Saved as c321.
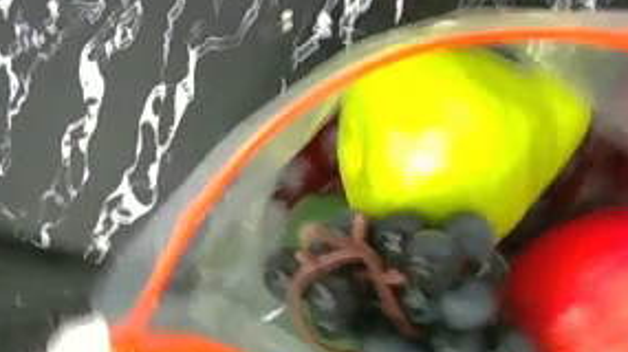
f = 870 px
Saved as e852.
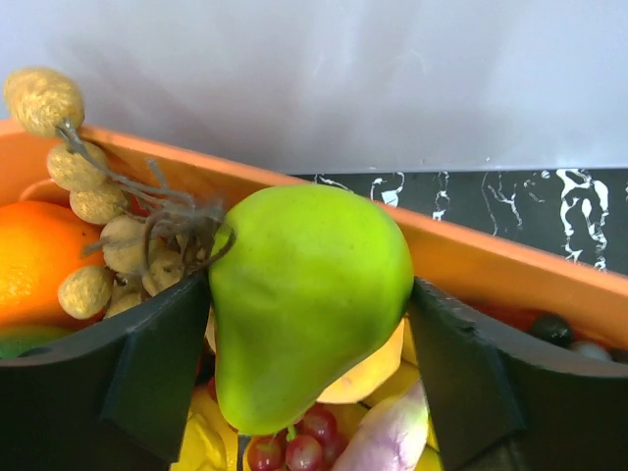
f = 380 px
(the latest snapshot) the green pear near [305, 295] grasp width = 6.3 centimeters
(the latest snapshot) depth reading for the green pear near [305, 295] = 11.2 centimeters
